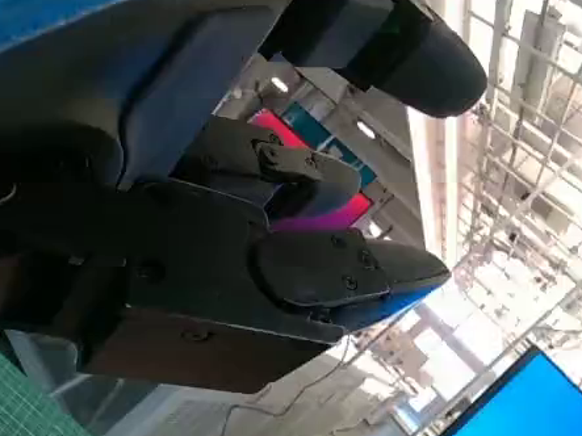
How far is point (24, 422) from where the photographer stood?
390 mm

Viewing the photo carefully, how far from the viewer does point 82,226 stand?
64 millimetres

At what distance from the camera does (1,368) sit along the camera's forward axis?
1.357 feet

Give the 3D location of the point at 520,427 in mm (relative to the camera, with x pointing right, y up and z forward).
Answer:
(449, -410, 1009)

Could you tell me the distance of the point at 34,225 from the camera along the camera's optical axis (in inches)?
2.36

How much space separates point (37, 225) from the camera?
6.0 centimetres

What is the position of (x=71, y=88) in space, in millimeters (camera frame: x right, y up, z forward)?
(-25, 15, 58)

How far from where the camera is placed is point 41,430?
0.40m

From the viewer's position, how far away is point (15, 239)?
58mm

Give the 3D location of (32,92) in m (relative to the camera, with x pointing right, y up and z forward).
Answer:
(-0.028, 0.014, 0.055)

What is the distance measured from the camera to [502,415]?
101.8 cm

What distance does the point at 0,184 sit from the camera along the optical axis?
0.06m
